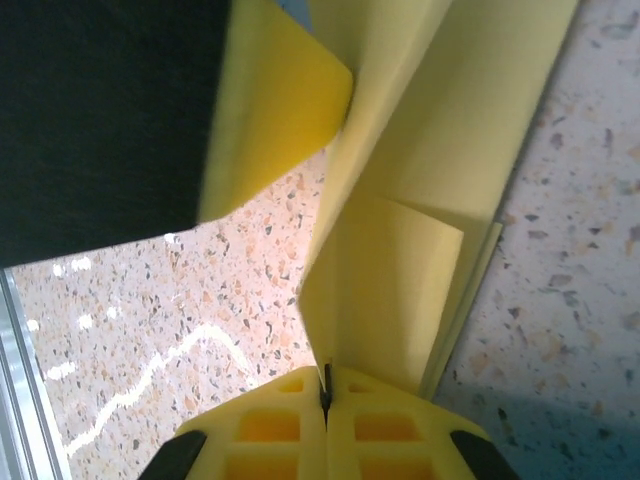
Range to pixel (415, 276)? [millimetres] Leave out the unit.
83

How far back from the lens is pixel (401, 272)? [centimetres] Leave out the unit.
8.5

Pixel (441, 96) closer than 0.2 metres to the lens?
Yes.

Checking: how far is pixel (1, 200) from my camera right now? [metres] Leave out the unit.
0.052

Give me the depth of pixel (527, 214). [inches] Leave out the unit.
2.9

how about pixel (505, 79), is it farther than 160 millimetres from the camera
No.

